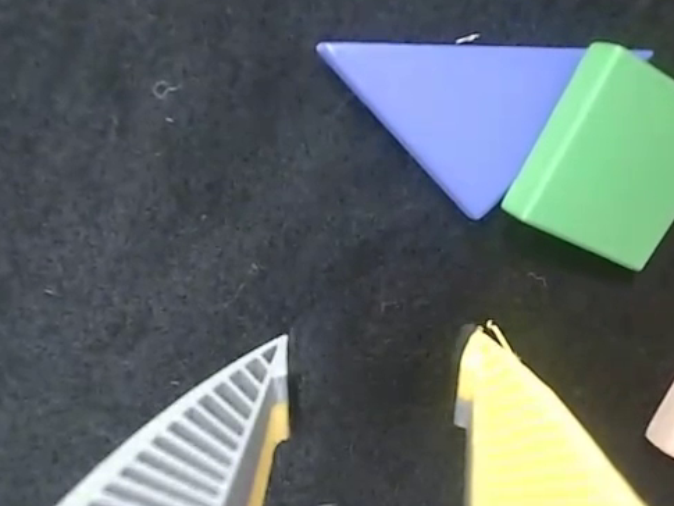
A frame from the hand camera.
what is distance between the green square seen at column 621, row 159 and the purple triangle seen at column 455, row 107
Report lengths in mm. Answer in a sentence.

The green square seen at column 621, row 159 and the purple triangle seen at column 455, row 107 sit about 33 mm from each other.

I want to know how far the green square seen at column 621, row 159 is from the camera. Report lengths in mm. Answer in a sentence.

The camera is separated from the green square seen at column 621, row 159 by 121 mm.

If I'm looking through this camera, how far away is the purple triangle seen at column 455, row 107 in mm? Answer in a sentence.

The depth at the purple triangle seen at column 455, row 107 is 126 mm.

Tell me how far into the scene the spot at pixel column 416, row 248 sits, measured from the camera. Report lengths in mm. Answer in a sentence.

The z-distance from the camera to the spot at pixel column 416, row 248 is 139 mm.

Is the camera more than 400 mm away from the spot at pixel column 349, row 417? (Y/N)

N

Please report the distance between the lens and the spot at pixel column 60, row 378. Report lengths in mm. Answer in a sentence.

In this image, the depth of the spot at pixel column 60, row 378 is roughly 144 mm.

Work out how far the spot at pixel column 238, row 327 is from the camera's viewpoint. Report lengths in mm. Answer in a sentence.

Seen from the camera, the spot at pixel column 238, row 327 lies at a depth of 142 mm.

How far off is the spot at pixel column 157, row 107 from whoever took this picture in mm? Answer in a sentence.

The spot at pixel column 157, row 107 sits 132 mm from the camera.

